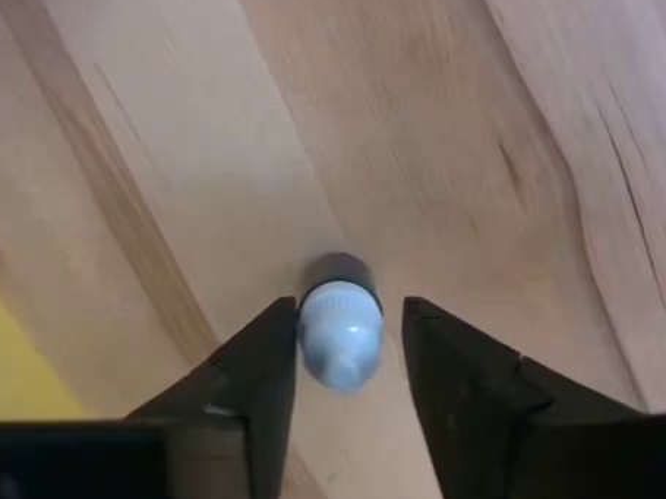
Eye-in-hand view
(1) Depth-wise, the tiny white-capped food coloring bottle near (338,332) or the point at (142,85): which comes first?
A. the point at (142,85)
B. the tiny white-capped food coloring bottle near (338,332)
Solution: B
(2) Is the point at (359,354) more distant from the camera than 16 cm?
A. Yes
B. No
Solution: B
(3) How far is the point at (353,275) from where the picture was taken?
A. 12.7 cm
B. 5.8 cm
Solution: A
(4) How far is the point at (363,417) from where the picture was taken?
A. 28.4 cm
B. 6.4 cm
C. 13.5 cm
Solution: C
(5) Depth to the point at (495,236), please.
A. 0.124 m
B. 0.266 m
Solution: A
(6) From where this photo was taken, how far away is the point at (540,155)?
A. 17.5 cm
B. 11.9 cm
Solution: B
